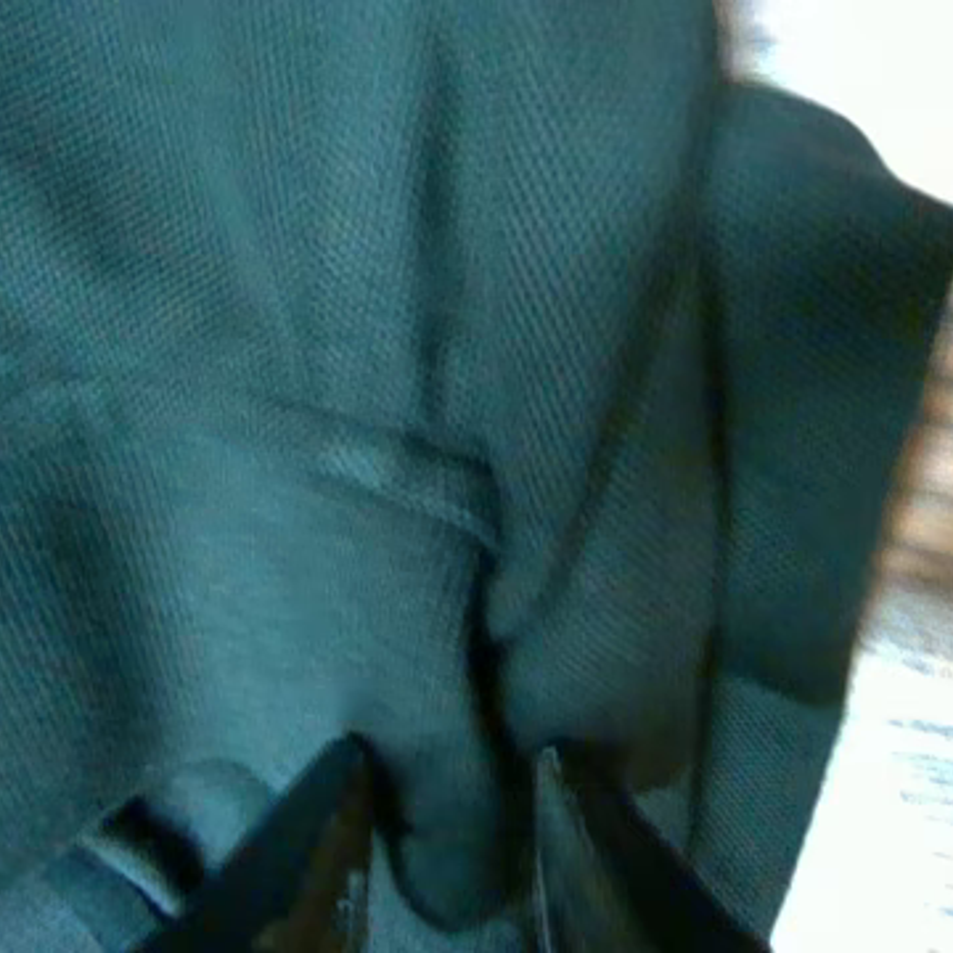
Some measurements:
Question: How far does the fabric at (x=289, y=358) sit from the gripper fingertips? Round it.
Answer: approx. 5 cm

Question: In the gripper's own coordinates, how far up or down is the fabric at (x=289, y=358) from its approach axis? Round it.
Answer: 4 cm up

